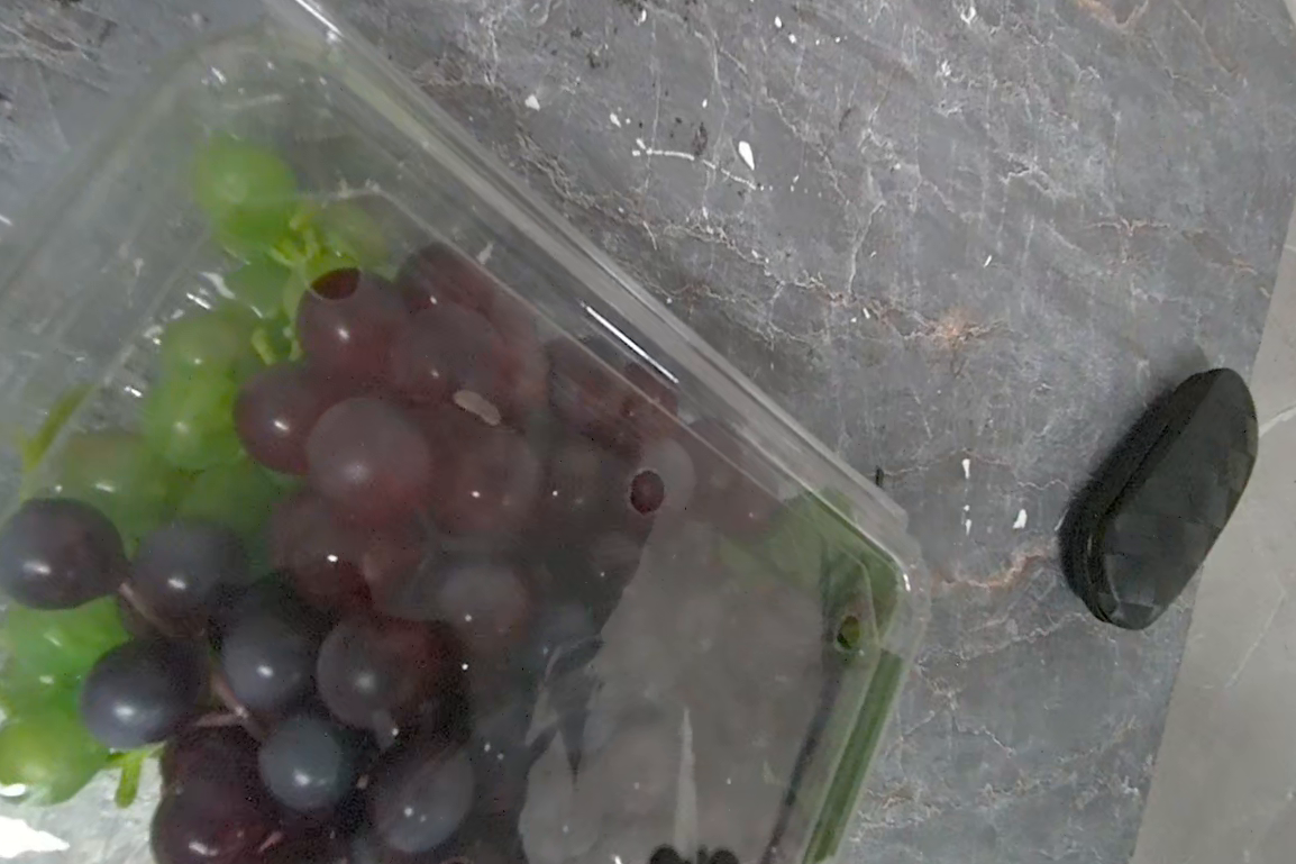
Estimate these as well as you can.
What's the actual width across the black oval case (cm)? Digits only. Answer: 6.6
